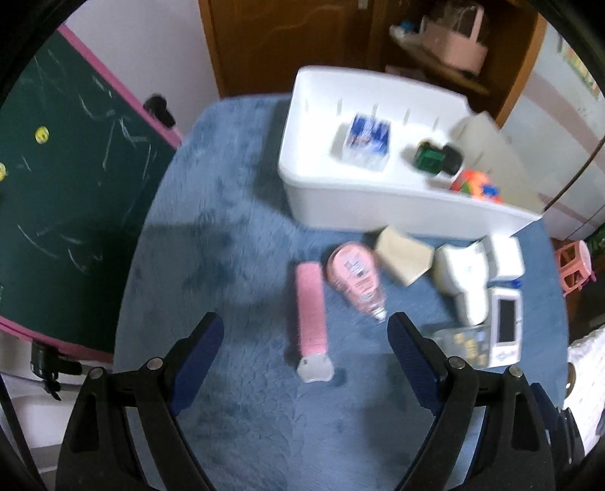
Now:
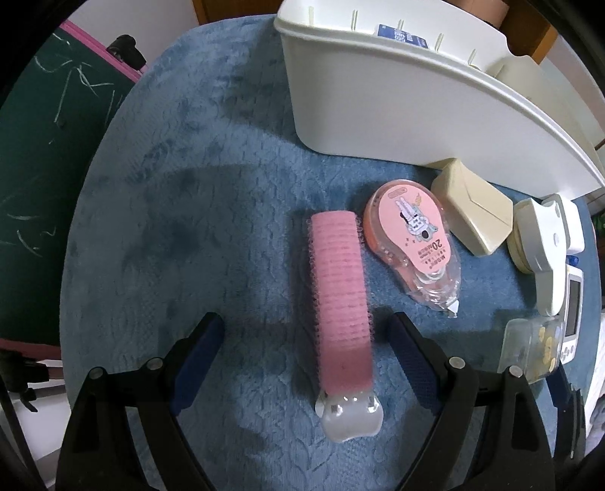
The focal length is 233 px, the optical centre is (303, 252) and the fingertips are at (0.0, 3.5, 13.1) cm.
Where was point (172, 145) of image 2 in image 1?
[214, 214]
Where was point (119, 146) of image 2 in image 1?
[172, 206]
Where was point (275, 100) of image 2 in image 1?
[280, 187]
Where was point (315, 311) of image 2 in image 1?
[298, 315]
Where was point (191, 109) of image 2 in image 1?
[225, 188]
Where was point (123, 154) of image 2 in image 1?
[177, 213]
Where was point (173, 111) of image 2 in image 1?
[212, 188]
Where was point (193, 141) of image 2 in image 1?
[229, 213]
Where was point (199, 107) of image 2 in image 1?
[230, 187]
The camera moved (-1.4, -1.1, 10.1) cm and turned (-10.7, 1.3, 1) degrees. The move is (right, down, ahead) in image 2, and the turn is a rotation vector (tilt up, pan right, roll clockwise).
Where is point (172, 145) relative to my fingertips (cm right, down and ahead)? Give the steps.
Same point in image 1: (214, 214)
Lens distortion: too large to triangulate
Estimated depth ≈ 13.6 cm
Right of the camera ≈ -9.4 cm
Down from the camera ≈ -7.7 cm
From the fingertips = (right, down, depth) − fingertips = (-9.4, -7.7, 13.6) − (0.0, 3.5, 13.1) = (-9.4, -11.2, 0.5) cm
Is that point where the fingertips would close? no
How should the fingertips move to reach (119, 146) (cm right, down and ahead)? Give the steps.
Same point in image 1: (172, 206)
Lens distortion: too large to triangulate
Estimated depth ≈ 13.9 cm
Right of the camera ≈ -16.0 cm
Down from the camera ≈ -9.2 cm
From the fingertips = (right, down, depth) − fingertips = (-16.0, -9.2, 13.9) − (0.0, 3.5, 13.1) = (-16.0, -12.7, 0.8) cm
Is that point where the fingertips would close? no
